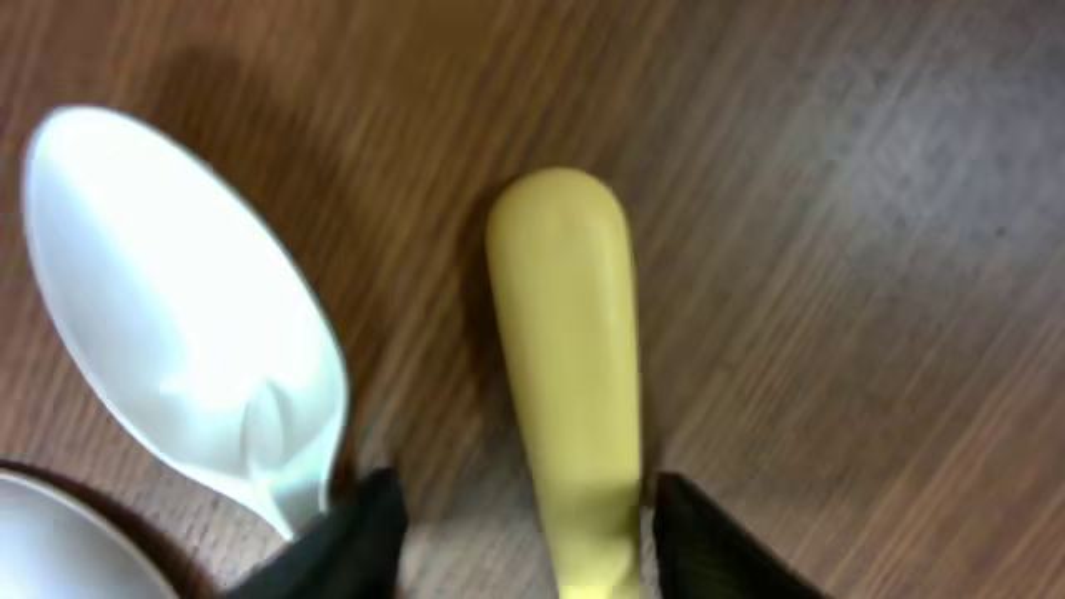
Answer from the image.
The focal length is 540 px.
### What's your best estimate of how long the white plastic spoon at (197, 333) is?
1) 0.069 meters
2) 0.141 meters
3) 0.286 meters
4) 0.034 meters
1) 0.069 meters

